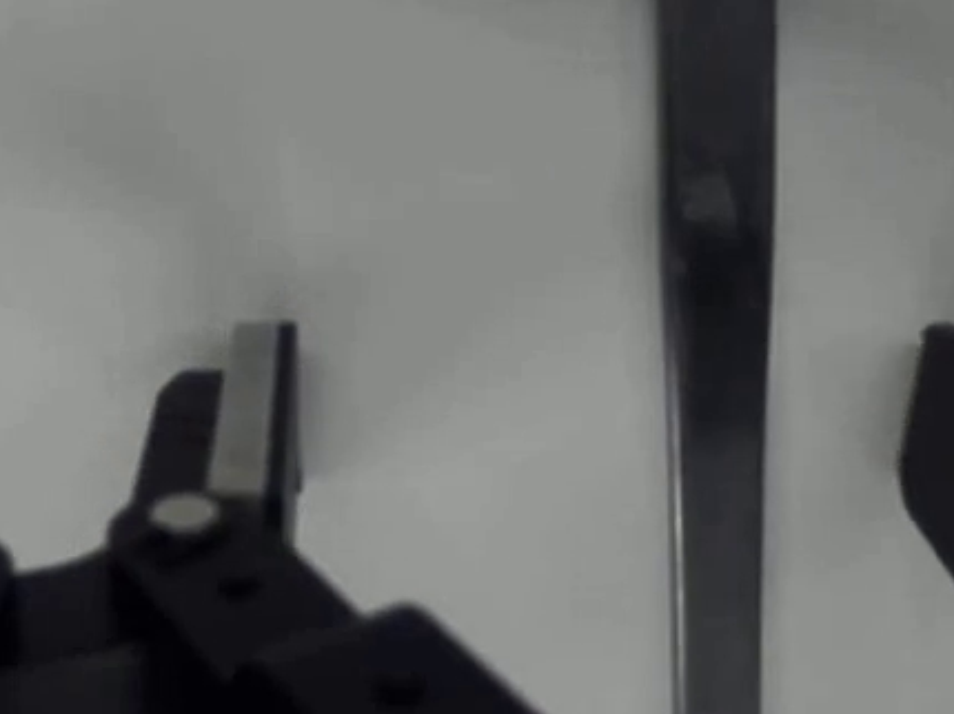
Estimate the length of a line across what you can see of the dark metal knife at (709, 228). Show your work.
Physical span ≈ 1.2 cm
Edges: (660, 228), (773, 228)
Span in pixels = 773 - 660 = 113 px
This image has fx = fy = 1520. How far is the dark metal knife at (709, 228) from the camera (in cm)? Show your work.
Depth = focal length * physical span / span in pixels = 1520 * 1.2 / 113 = 16.1 cm
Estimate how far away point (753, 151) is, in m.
0.159
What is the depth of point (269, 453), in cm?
13.5
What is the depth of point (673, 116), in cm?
15.8
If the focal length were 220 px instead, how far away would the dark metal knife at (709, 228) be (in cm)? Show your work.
Depth = focal length * physical span / span in pixels = 220 * 1.2 / 113 = 2.3 cm
